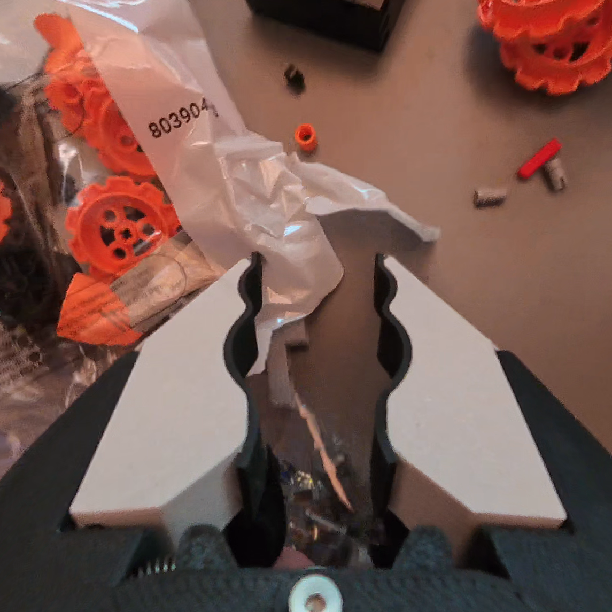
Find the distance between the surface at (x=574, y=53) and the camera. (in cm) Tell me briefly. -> Around 14.5 cm.
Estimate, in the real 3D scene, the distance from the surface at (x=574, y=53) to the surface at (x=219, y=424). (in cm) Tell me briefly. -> ~16.7 cm
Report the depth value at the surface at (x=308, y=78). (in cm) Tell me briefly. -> 16.6 cm, roughly.
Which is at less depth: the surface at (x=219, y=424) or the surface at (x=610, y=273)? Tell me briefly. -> Pretty sure it's the surface at (x=219, y=424).
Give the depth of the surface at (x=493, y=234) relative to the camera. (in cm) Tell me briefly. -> About 15.4 cm.
